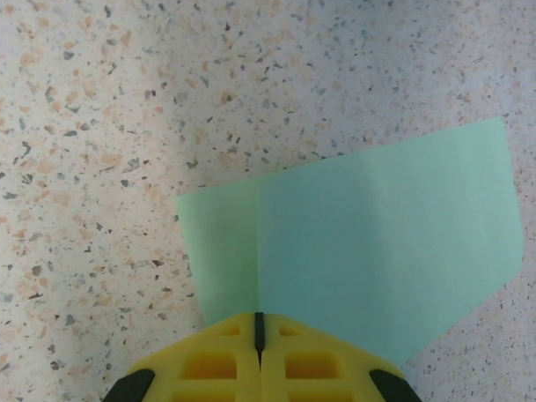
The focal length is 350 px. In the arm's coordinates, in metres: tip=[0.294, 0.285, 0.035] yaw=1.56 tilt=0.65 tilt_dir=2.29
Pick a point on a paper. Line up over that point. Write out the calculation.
Paper: at (386, 241)
Going straight down, the gripper lands at: (220, 304)
Offset right in the picture ~ 0.081 m
Offset up in the picture ~ 0.015 m
Picture right, in the arm's axes = (cos(yaw), sin(yaw)) = (cos(1.56), sin(1.56)) = (0.011, 1.000)
Picture up, in the arm's axes = (-sin(yaw), cos(yaw)) = (-1.000, 0.011)
Move = offset right * picture right + offset up * picture up = 0.081 * (0.011, 1.000) + 0.015 * (-1.000, 0.011) = (-0.014, 0.081) m
New position = tip + move = (0.294, 0.285) + (-0.014, 0.081) = (0.280, 0.366) m
Distance to move = sqrt((-0.014)**2 + 0.081**2) = 0.082 m
Lined up already (within 0.02 m)? 0.082 >= 0.02, so no
